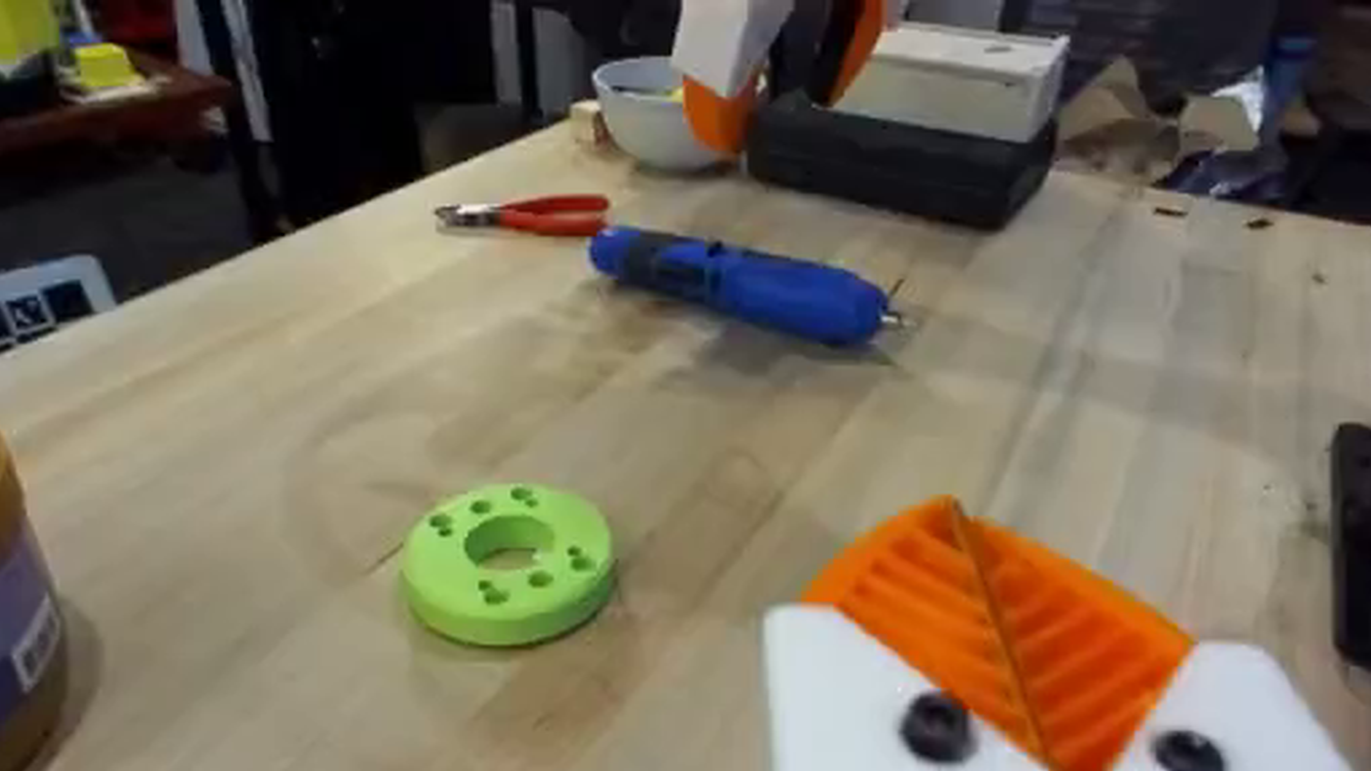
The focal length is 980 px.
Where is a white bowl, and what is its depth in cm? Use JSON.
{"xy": [633, 130], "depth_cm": 83.2}
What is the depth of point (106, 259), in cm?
286.9
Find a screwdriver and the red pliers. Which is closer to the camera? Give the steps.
Screwdriver: pixel (807, 299), depth ~ 58.9 cm
Red pliers: pixel (568, 216), depth ~ 76.2 cm
Comparison: 58.9 < 76.2
Answer: screwdriver
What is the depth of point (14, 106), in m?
1.269
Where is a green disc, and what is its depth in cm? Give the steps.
Pixel: (506, 549)
Endpoints: (401, 565), (611, 565)
Apparent size = 611 - 401 = 210 px
Actual size ~ 8.5 cm
Depth = focal length * actual size / apparent size = 980 * 8.5 / 210 = 39.7 cm
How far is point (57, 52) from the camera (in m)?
1.390
